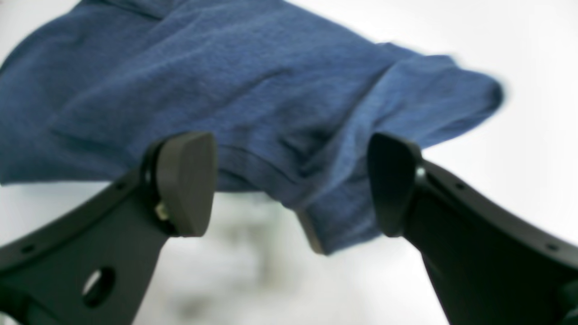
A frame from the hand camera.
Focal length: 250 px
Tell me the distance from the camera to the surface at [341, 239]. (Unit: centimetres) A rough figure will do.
about 19 cm
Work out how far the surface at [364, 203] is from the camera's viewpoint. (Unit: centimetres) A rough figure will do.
about 19 cm
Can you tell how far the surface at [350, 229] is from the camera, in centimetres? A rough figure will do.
about 19 cm
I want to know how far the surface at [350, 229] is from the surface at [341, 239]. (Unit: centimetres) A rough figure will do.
about 1 cm
